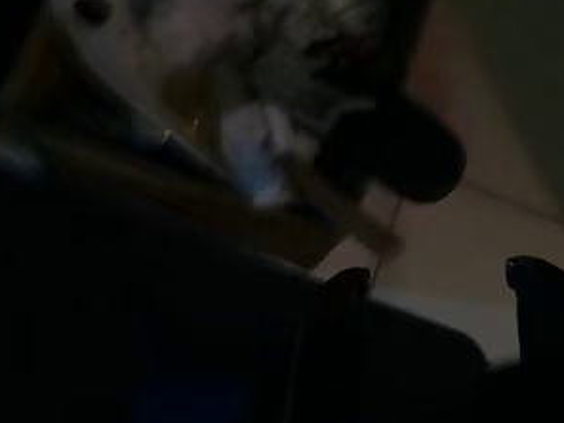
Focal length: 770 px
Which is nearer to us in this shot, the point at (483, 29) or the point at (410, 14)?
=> Closer: the point at (410, 14)
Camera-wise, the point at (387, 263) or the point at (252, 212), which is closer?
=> The nearer one is the point at (252, 212).
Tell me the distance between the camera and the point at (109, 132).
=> I'd estimate 621 millimeters.
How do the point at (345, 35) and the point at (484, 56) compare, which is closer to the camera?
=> Looks like the point at (345, 35).
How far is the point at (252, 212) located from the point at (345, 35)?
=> 168 millimeters or so.
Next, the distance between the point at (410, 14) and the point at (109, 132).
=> Just about 271 millimeters.
